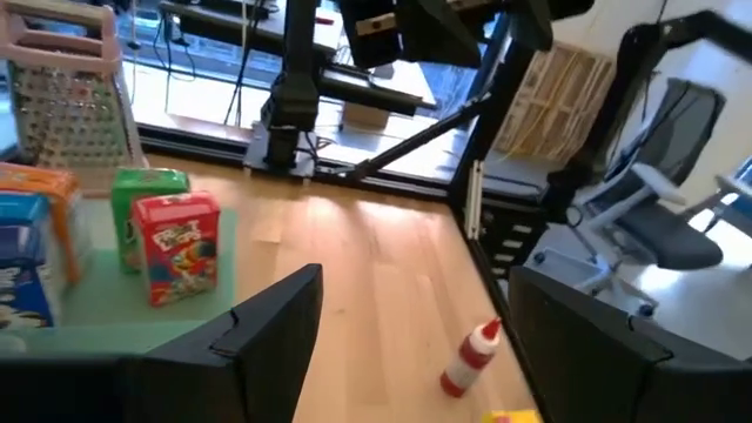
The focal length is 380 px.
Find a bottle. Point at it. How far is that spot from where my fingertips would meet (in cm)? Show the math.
Where the fingertips would meet: pixel (414, 281), depth ≈ 11.0 cm
Bottle: pixel (470, 357), depth ≈ 40.3 cm
Ahead = object depth − fingertip depth = 40.3 − 11.0 = 29.3 cm
Right of the fingertips ≈ 8.6 cm
Down from the fingertips ≈ 13.2 cm
Total distance = √(ahead² + right² + down²) = √(29.3² + 8.6² + 13.2²) = 33.3 cm
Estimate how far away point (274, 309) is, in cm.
7.5
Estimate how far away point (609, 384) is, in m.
0.066
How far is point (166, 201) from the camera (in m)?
0.385
